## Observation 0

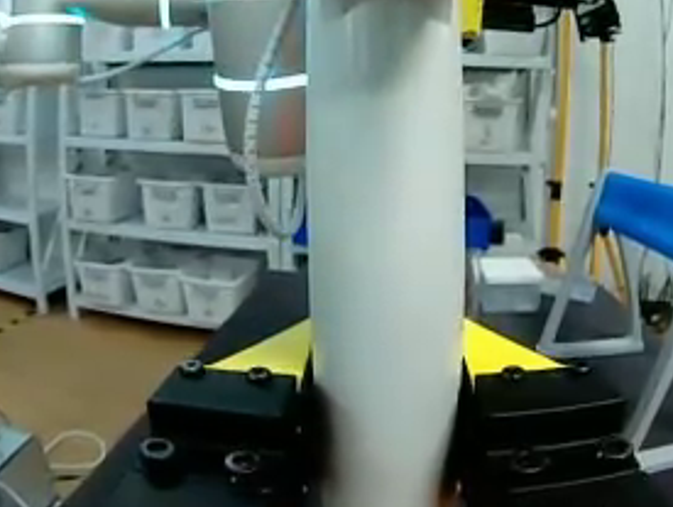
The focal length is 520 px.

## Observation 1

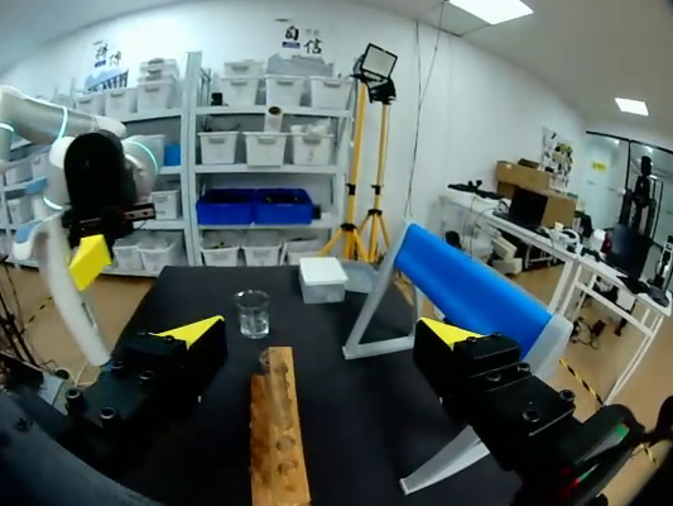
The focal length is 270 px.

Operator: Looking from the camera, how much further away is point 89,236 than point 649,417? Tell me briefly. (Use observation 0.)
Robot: About 2.32 metres further away.
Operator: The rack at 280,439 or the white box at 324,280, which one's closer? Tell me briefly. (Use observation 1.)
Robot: It looks like the rack is nearer.
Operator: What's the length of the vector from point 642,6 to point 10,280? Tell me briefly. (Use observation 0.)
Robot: 3.97 metres or so.
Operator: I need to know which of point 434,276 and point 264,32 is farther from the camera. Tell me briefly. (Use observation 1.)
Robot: Farther: point 264,32
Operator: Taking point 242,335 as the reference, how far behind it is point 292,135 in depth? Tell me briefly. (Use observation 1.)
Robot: Close to 1.16 metres.
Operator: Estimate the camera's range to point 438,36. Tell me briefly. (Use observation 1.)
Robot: 1.94 metres.
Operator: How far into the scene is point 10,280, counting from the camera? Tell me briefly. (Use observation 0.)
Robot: Depth: 2.63 metres.
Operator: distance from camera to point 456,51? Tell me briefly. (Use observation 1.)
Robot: Approximately 2.12 metres.
